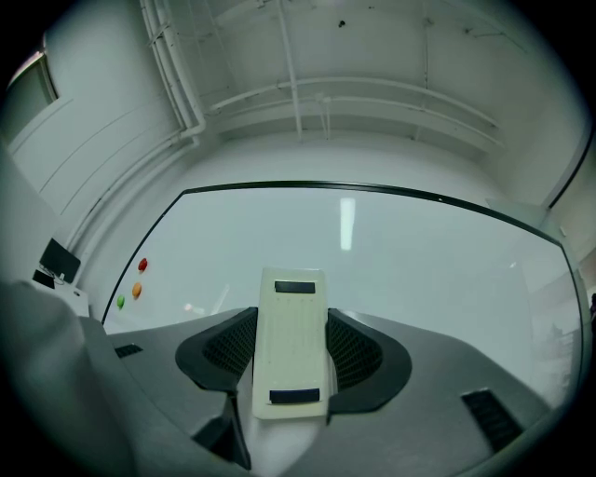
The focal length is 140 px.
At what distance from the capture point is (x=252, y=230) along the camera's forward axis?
0.200 metres

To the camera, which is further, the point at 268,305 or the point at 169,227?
the point at 169,227

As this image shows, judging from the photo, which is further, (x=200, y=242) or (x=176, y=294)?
(x=200, y=242)

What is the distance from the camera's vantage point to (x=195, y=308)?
142mm

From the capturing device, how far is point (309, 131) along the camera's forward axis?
1.465 meters

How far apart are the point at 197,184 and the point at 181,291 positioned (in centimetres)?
133.3

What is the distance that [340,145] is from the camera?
111.7 cm

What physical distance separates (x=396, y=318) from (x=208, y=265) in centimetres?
23.2

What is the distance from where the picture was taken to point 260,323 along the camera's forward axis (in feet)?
0.323

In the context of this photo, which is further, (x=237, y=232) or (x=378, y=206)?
(x=237, y=232)

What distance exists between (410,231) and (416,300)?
8.5cm

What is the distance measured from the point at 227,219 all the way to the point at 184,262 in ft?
0.334

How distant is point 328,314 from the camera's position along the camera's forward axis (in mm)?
101

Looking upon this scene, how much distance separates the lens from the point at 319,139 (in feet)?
4.149

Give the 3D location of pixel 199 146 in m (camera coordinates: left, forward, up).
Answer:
(1.347, 1.517, 1.292)

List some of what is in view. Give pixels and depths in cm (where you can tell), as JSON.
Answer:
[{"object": "whiteboard", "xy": [420, 270], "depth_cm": 11.9}, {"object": "eraser", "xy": [293, 372]}]

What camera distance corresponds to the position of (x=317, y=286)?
0.363ft

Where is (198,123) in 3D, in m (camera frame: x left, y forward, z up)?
(1.089, 1.107, 1.295)
